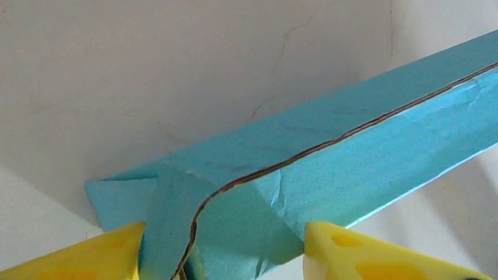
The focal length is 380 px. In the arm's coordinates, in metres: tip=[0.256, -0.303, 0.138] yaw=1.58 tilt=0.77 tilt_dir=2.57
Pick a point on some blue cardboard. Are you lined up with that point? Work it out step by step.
Blue cardboard: pixel (232, 203)
Spot straight below the gripper: (229, 242)
Offset right in the image ≈ -0.005 m
Offset up in the image ≈ 0.010 m
Image right, in the arm's axes = (cos(yaw), sin(yaw)) = (cos(1.58), sin(1.58)) = (-0.009, 1.000)
Image up, in the arm's axes = (-sin(yaw), cos(yaw)) = (-1.000, -0.009)
Move = offset right × image right + offset up × image up = -0.005 × (-0.009, 1.000) + 0.010 × (-1.000, -0.009) = (-0.010, -0.005) m
Target = tip + move = (0.256, -0.303) + (-0.010, -0.005) = (0.246, -0.308) m
Distance to move = √((-0.010)² + (-0.005)²) = 0.011 m
Lined up (within 0.02 m)? 0.011 < 0.02, so yes
